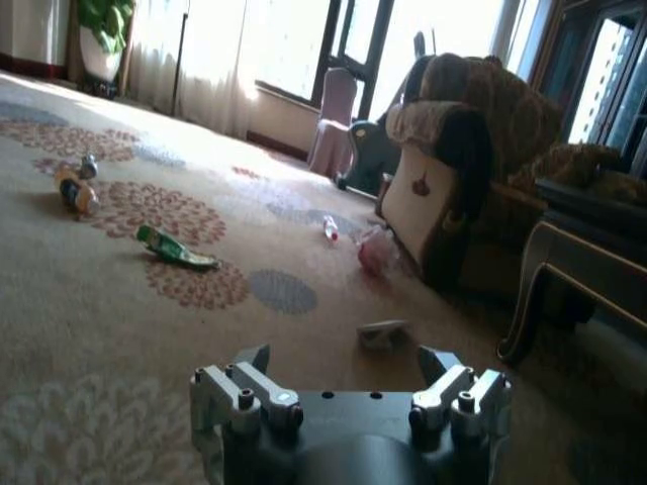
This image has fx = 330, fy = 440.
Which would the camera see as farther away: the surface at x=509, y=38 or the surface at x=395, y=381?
the surface at x=509, y=38
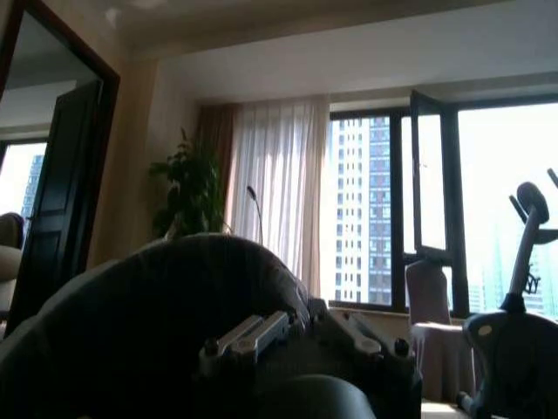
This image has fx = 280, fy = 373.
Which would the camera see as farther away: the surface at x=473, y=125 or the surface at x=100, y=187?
the surface at x=473, y=125
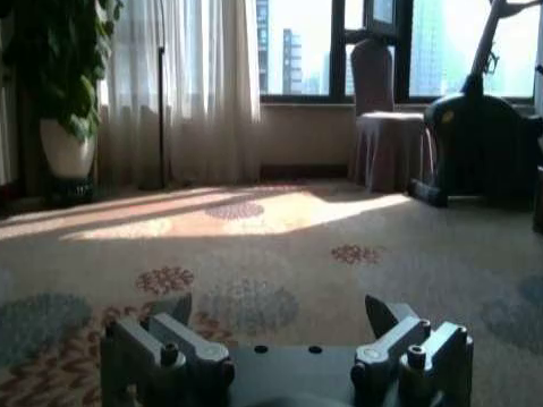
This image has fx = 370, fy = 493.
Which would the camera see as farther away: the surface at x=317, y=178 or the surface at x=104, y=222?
the surface at x=317, y=178
